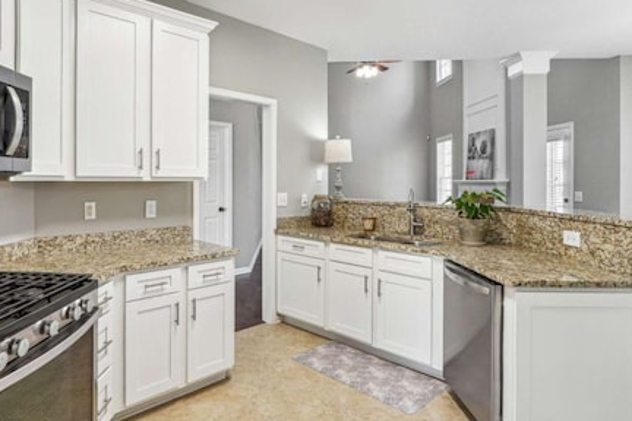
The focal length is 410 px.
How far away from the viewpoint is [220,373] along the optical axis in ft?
8.83

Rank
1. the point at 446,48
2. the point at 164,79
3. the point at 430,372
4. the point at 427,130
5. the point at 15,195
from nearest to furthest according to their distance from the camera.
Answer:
the point at 15,195
the point at 164,79
the point at 430,372
the point at 446,48
the point at 427,130

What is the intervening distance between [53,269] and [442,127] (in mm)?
7239

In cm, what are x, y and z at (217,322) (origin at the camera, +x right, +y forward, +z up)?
(-64, 258, -70)

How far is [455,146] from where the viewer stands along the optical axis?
7.41m

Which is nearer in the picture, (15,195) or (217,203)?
(15,195)

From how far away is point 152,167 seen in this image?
2.44 m

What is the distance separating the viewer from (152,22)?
2.38 meters

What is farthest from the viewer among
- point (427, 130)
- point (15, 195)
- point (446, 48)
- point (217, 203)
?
point (427, 130)

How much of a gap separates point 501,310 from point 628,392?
615mm

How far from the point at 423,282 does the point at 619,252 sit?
1.05m

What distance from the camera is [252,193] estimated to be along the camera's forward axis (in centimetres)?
589

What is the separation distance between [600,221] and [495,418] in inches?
44.6

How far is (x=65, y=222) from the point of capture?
7.69ft

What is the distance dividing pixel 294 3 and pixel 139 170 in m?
1.83

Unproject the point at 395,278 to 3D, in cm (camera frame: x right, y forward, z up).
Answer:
(54, 306, -47)

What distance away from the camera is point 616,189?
5348 mm

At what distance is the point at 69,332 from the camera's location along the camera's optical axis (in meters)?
1.44

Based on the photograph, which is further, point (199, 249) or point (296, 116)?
point (296, 116)

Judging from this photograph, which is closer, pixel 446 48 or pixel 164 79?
pixel 164 79

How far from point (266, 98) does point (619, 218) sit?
2.65 metres

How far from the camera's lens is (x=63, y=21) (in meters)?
1.97

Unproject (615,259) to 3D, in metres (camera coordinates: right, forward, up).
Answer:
(1.45, 2.26, -0.23)
